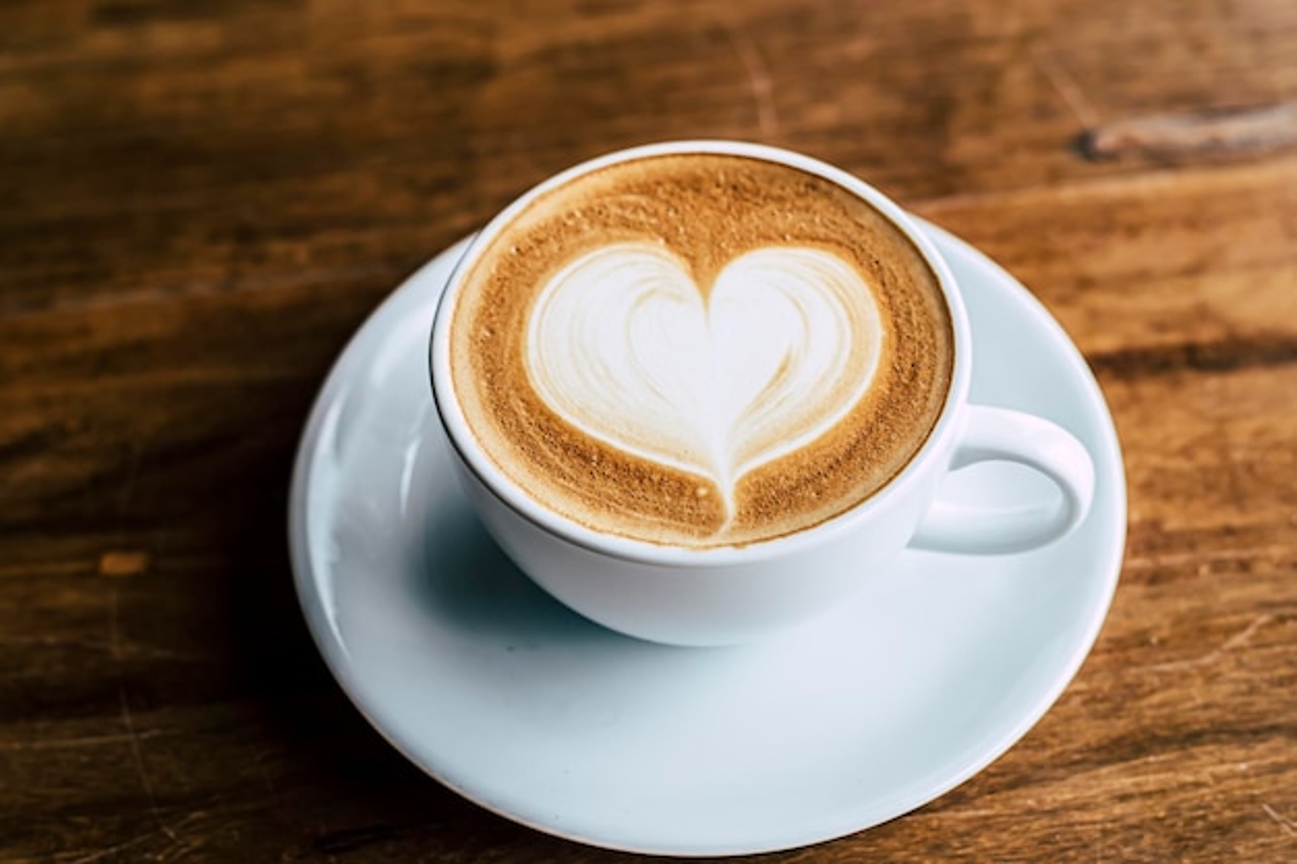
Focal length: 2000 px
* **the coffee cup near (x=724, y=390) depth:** 0.360 m
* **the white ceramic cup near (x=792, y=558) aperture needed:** 0.085 m
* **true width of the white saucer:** 0.144 m
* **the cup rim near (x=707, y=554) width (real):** 0.092 m
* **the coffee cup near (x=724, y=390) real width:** 0.090 m
